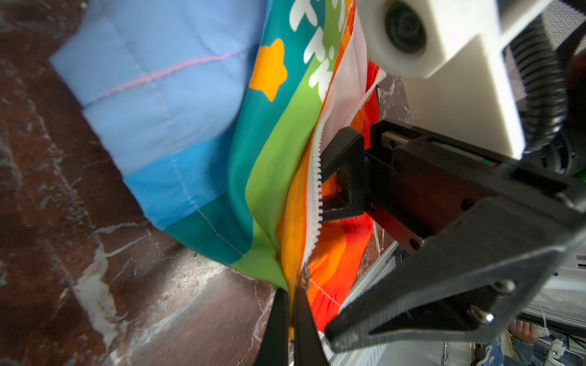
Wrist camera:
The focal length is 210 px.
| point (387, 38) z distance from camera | 8.0 centimeters |
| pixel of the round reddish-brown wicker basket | round reddish-brown wicker basket not found |
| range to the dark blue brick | not in this picture |
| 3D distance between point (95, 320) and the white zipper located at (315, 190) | 11.9 centimeters |
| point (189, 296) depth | 12.5 centimeters |
